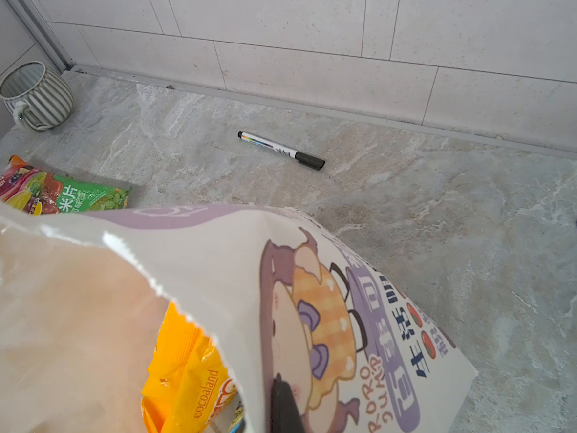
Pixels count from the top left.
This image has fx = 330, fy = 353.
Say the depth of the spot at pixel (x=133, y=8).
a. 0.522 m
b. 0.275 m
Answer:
a.
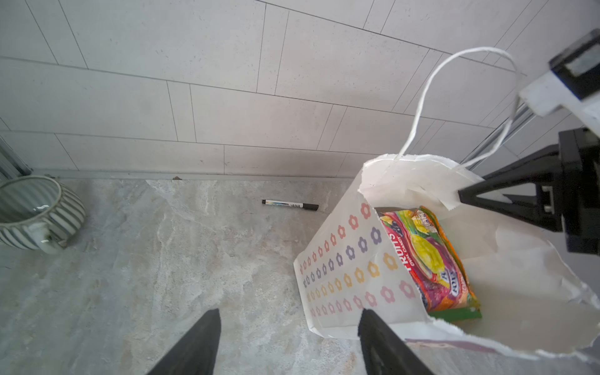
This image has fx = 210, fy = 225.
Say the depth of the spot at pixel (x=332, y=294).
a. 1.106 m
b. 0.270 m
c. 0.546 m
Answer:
b.
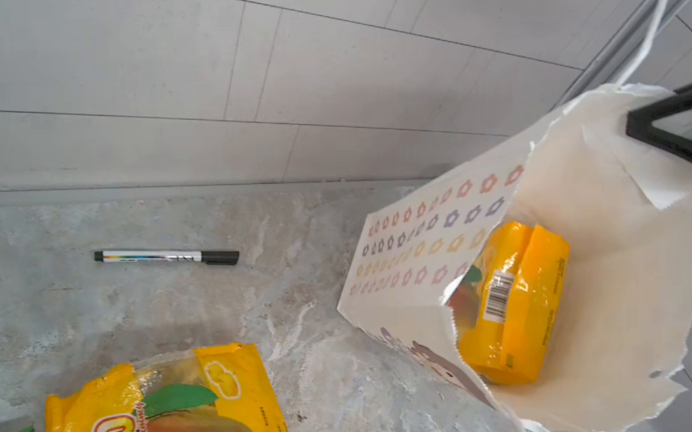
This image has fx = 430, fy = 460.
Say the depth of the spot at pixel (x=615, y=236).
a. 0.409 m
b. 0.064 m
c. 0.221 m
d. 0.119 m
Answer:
a.
